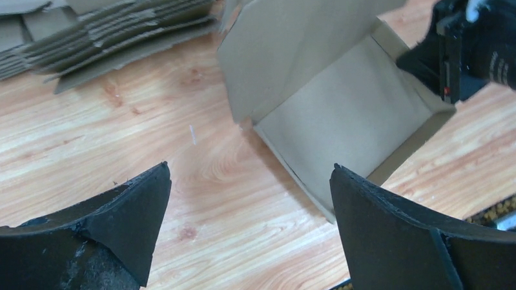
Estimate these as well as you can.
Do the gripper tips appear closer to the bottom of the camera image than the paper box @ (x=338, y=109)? Yes.
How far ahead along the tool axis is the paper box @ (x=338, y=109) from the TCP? About 15.4 centimeters.
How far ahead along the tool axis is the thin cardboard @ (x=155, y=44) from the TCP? About 15.9 centimeters.
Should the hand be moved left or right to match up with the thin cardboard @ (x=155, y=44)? Left for the thin cardboard @ (x=155, y=44).
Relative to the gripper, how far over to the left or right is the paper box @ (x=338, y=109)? About 10.2 centimeters to the right, I think.
